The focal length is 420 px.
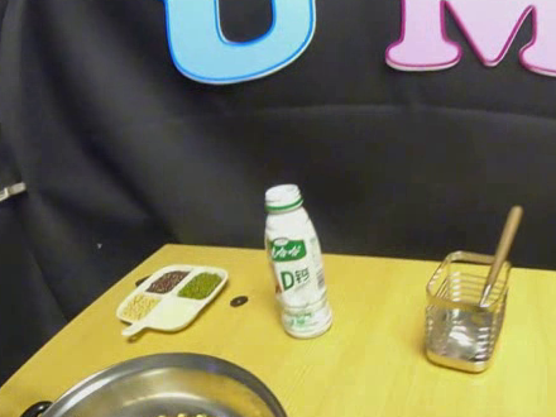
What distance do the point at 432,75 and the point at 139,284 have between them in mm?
636

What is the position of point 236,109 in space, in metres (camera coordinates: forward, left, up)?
(0.726, 0.083, 0.207)

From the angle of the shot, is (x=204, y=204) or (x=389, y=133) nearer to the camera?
(x=389, y=133)

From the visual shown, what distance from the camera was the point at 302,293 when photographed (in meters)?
0.456

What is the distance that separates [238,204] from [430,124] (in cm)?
39.4

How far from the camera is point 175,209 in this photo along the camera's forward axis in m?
0.830

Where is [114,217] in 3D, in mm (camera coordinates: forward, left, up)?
(867, 374, -8)

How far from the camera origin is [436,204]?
64.6 centimetres

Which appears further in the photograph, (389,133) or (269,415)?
(389,133)

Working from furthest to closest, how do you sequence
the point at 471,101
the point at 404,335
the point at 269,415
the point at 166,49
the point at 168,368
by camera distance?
the point at 166,49 → the point at 471,101 → the point at 404,335 → the point at 168,368 → the point at 269,415

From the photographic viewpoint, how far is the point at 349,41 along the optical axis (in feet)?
1.973

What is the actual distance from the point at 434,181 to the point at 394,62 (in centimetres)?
23.4

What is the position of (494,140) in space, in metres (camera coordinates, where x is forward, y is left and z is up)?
(0.568, -0.330, 0.135)

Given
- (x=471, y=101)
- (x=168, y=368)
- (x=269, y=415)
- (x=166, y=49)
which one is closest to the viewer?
(x=269, y=415)

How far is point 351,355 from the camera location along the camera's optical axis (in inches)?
16.76

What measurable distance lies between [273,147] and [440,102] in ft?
0.983

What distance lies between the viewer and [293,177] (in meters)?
0.735

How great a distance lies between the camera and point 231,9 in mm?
642

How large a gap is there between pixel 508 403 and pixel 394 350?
5.92 inches

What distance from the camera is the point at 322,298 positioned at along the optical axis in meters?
0.469

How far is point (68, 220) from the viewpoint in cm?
87.3

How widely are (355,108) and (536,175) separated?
1.050 feet

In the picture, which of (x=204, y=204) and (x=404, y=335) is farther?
(x=204, y=204)
